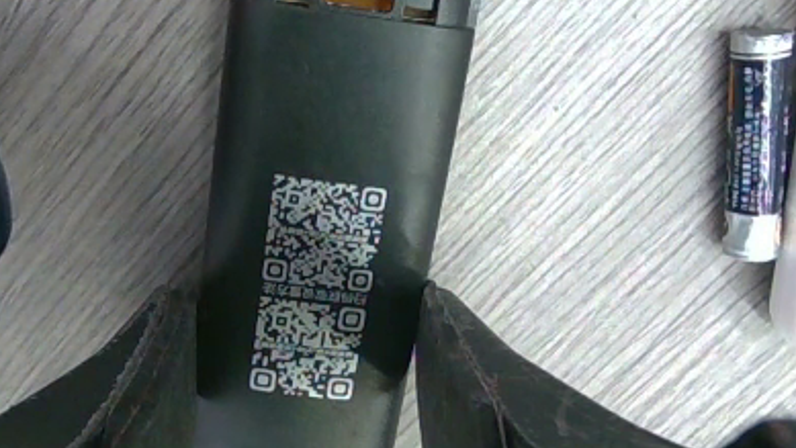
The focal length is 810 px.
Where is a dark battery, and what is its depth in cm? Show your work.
Position in the image: (760, 50)
Opposite edges: (755, 261), (762, 29)
Apparent size = √((762 - 755)² + (261 - 29)²) = 232 px
True size ≈ 4.2 cm
Depth = focal length · true size / apparent size = 810 · 4.2 / 232 = 14.7 cm
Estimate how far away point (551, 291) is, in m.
0.16
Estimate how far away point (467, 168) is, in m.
0.15
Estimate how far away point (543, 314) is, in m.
0.16
